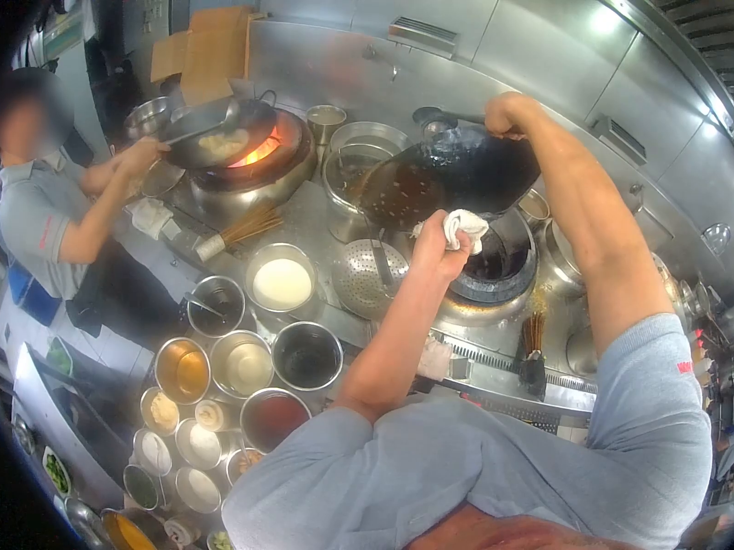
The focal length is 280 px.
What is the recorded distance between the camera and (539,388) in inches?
25.99

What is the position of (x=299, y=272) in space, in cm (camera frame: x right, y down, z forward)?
(-18.9, -0.4, 77.3)

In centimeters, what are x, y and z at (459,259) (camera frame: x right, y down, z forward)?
(13.1, -2.1, 38.5)

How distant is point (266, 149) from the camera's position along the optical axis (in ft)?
3.410

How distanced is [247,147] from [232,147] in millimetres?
60

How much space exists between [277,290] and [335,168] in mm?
365

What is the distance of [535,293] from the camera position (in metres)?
0.906

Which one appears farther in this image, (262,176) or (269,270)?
(262,176)

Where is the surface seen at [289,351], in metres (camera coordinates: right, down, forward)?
(-0.189, 0.185, 0.649)

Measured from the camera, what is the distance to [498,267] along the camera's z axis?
3.124 ft

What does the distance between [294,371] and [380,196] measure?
479 millimetres

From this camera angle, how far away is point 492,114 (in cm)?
32.4

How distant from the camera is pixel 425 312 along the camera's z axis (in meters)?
0.374

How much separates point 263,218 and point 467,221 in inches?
27.00

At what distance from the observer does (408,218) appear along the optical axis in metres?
0.620

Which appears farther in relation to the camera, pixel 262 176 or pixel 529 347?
pixel 262 176

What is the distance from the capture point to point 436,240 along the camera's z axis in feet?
1.229

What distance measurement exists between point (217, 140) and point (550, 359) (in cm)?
140.8

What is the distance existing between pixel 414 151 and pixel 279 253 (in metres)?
0.478

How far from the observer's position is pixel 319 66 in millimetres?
959
